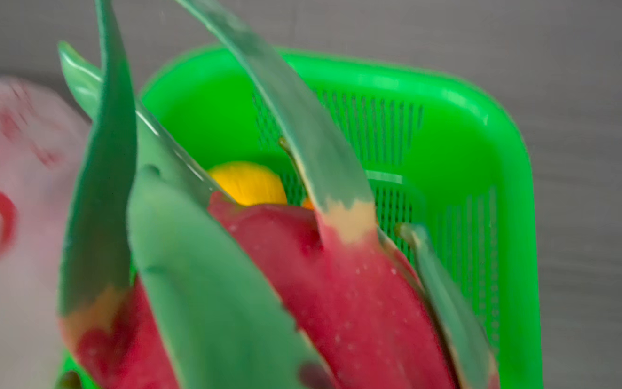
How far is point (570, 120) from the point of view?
31.8 centimetres

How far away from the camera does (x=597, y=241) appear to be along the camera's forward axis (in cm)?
28.3

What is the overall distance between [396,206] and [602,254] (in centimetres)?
19.8

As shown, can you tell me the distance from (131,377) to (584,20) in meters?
0.50

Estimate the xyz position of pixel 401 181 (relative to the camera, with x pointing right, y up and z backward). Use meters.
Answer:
(0.088, 0.011, -0.304)

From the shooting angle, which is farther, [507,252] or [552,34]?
[552,34]

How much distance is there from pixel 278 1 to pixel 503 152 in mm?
278

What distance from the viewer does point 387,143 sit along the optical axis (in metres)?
0.28

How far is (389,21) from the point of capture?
35.1 cm

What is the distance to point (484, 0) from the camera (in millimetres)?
359

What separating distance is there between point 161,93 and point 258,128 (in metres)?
0.08

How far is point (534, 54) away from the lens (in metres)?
0.34

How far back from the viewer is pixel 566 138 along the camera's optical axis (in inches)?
12.31

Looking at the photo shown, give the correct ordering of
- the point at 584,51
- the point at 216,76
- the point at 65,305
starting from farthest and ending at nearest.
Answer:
the point at 584,51, the point at 216,76, the point at 65,305

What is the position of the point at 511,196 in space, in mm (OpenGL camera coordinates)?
(132, -2, -201)

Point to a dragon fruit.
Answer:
(329, 326)

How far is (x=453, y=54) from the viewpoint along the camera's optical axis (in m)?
0.34

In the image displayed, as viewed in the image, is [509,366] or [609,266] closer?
[509,366]
